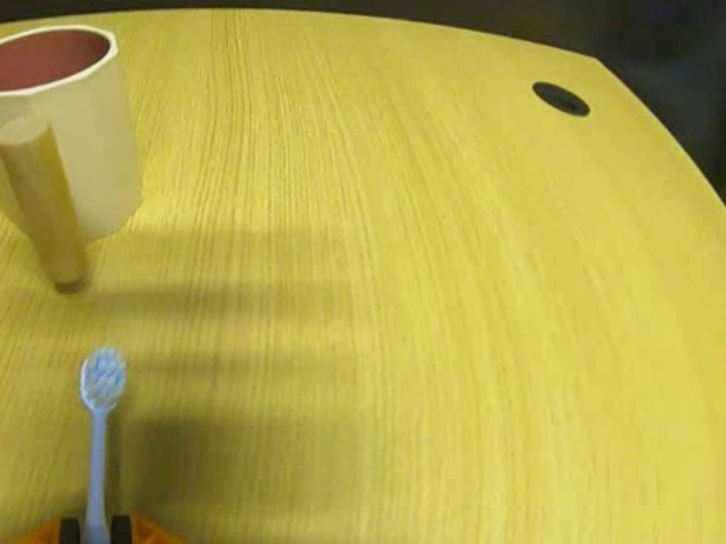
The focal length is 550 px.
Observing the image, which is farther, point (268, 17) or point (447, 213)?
point (268, 17)

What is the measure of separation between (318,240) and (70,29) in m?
0.173

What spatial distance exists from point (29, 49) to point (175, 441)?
22.5 centimetres

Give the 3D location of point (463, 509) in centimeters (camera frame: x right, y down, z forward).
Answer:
(5.2, 10.4, 20.3)

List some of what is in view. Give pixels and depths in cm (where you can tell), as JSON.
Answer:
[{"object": "thin toothbrush", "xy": [100, 430]}, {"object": "yellow wooden desk", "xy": [442, 346], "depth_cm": 25.1}, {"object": "cup", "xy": [57, 127]}]

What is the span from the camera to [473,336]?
0.259 m

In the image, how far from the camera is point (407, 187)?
1.049 feet

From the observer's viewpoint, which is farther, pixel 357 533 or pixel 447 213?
pixel 447 213

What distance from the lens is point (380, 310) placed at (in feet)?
0.842

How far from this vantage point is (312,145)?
33.1 centimetres

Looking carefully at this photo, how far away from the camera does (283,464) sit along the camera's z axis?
0.197 meters

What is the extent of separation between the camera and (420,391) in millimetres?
233

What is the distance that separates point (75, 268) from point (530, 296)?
0.230 m

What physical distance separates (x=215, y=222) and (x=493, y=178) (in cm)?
18.6

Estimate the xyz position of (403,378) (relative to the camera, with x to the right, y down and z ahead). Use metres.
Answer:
(0.020, 0.051, 0.235)

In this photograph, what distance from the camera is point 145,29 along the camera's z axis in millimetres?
415

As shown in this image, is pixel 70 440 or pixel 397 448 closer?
pixel 70 440

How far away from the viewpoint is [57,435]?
0.177m
